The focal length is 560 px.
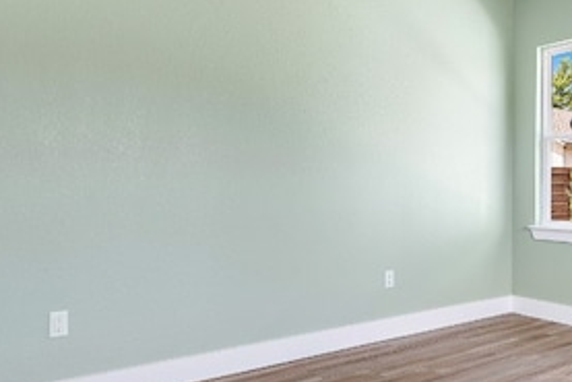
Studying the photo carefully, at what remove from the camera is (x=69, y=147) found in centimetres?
311

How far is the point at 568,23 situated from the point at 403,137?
167cm

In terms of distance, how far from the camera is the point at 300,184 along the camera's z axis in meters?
3.71

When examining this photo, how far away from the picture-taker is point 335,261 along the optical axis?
12.6ft

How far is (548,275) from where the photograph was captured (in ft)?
14.2

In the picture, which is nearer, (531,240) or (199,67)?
(199,67)

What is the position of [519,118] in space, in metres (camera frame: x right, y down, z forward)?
(2.05, -0.64, 4.63)

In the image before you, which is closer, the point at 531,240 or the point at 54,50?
the point at 54,50

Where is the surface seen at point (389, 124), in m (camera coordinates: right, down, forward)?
(0.78, -0.48, 4.04)

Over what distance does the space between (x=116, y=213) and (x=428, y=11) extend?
2677 millimetres

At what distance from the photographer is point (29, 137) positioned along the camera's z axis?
304 cm

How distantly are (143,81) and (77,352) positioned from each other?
56.5 inches

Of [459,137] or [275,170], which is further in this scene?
[459,137]

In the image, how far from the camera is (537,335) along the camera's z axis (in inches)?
153

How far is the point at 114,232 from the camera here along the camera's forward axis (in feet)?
10.5

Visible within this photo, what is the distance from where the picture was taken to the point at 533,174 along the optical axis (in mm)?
4495

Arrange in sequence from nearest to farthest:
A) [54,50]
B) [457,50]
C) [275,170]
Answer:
[54,50], [275,170], [457,50]

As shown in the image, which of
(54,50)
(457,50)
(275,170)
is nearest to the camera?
(54,50)

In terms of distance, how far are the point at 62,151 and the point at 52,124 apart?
137mm

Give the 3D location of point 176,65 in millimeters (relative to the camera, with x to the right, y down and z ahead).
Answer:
(-567, -704, 3343)

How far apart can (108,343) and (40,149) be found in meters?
1.04

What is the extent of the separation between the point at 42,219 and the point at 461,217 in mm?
2910

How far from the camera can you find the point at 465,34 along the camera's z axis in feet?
14.5
